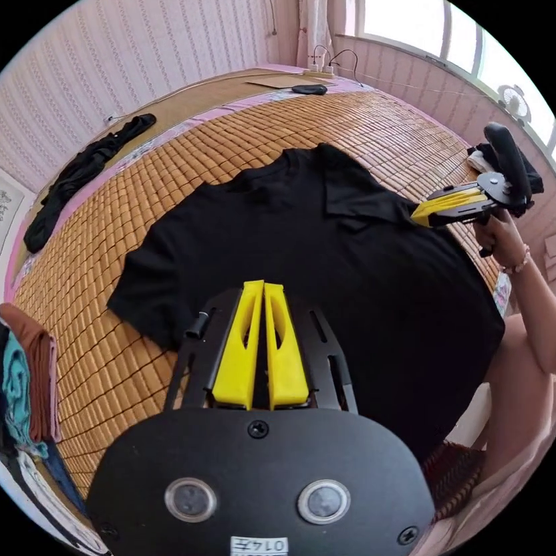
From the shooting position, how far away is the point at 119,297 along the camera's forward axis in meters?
0.260

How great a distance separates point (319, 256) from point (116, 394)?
40.7 centimetres

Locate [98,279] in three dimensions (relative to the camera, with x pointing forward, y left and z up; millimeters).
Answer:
(279, 370, -2)

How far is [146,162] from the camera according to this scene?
0.436m

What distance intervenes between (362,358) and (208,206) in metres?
0.365

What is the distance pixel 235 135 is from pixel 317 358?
594 millimetres

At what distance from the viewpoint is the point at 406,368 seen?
0.217m

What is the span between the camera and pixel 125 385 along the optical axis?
0.207 m

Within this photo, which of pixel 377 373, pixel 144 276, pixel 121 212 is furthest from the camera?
pixel 121 212

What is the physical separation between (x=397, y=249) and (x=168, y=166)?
579 mm

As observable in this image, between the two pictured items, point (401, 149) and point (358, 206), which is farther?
point (401, 149)

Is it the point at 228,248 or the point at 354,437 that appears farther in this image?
the point at 228,248

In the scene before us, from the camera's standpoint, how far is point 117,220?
33.8 cm

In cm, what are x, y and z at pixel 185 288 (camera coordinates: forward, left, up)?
(26.9, 14.3, -1.6)

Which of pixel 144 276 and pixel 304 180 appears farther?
pixel 304 180

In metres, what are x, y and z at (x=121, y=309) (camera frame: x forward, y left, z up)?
(0.253, 0.271, -0.055)

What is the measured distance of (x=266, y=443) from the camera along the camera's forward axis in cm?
4.1

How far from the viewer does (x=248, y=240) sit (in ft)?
0.986

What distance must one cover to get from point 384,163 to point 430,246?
0.252 m

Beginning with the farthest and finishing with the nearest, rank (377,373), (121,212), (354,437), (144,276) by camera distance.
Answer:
1. (121,212)
2. (144,276)
3. (377,373)
4. (354,437)

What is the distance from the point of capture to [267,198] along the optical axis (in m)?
0.332

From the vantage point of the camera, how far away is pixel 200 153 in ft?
1.381

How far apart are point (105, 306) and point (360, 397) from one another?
446mm
